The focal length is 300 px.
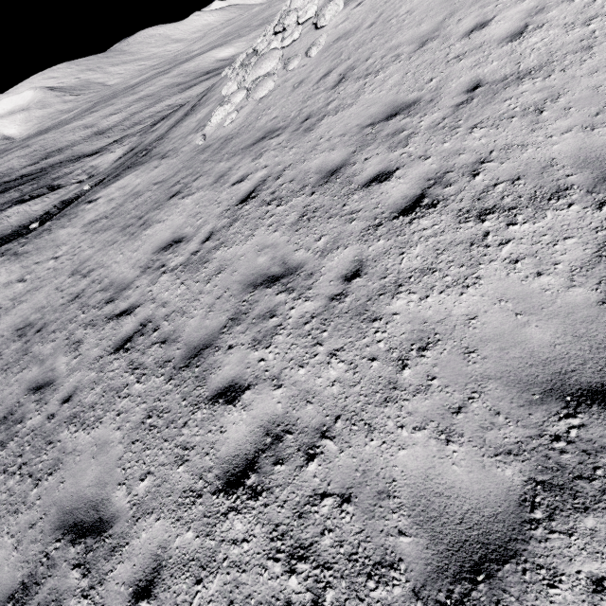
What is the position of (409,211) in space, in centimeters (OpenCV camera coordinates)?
(153, -131, 436)

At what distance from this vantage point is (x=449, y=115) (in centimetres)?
518

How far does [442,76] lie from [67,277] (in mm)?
11974

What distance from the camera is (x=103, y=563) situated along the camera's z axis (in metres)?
3.45

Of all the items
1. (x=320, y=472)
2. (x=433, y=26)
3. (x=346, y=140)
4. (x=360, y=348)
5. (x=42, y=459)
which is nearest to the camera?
(x=320, y=472)

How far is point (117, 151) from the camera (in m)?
30.2

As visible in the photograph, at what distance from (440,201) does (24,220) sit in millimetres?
29696

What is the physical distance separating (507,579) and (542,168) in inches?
166

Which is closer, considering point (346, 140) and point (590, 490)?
point (590, 490)

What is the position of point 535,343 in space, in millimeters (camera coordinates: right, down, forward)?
(2107, 365, 2746)

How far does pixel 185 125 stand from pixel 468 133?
1578 centimetres

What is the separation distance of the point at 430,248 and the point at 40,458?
7.01m

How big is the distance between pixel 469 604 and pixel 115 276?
937 centimetres

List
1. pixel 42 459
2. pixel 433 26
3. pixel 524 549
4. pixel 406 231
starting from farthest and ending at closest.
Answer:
pixel 433 26 > pixel 42 459 > pixel 406 231 > pixel 524 549

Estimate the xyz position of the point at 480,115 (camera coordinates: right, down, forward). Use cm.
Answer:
(281, -297, 479)

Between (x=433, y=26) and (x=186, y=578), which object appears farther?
(x=433, y=26)

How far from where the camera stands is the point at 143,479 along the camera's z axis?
388 centimetres

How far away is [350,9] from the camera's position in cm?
1034

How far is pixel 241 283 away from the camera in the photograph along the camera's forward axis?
17.6 ft

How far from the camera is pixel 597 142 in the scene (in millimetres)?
3578

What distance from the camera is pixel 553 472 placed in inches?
87.3

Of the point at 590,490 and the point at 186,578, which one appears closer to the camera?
the point at 590,490

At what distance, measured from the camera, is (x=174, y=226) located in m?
8.26
